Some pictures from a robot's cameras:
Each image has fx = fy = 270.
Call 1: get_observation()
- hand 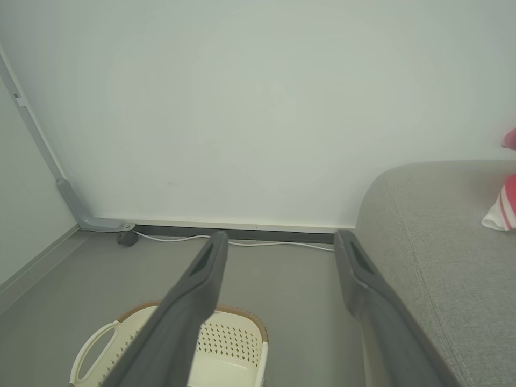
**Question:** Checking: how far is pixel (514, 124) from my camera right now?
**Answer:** About 565 mm.

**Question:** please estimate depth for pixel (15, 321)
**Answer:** About 724 mm.

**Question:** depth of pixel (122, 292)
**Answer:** About 771 mm.

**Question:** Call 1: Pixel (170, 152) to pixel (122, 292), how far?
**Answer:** About 432 mm.

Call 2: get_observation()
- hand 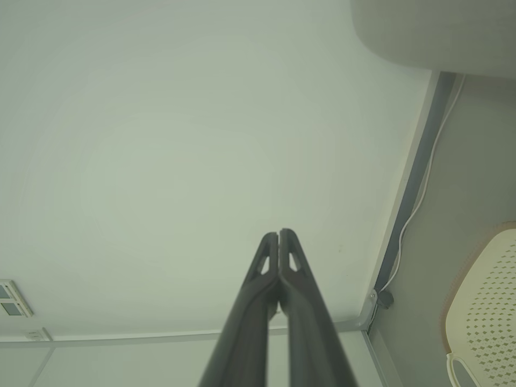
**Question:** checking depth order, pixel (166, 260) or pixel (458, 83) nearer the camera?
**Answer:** Pixel (458, 83).

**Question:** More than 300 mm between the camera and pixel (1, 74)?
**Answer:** Yes.

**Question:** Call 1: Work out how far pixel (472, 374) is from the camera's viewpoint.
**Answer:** About 186 mm.

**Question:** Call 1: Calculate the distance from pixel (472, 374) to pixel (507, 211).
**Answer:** About 195 mm.

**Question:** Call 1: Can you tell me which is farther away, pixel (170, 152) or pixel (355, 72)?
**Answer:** Pixel (170, 152).

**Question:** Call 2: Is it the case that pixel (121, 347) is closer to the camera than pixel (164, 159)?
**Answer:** No.

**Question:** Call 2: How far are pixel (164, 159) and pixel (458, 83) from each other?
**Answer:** About 765 mm.

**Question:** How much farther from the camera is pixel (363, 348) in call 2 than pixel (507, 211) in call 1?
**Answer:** 672 mm.

